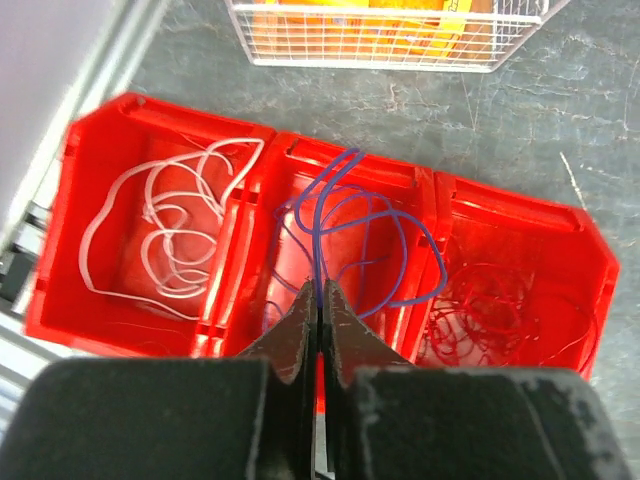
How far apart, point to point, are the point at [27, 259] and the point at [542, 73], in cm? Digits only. 46.9
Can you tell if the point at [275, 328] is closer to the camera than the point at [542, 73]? Yes
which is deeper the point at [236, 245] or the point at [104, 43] point at [104, 43]
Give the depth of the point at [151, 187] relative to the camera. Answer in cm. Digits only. 31.4
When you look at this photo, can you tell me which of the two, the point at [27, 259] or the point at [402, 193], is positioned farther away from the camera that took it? point at [27, 259]
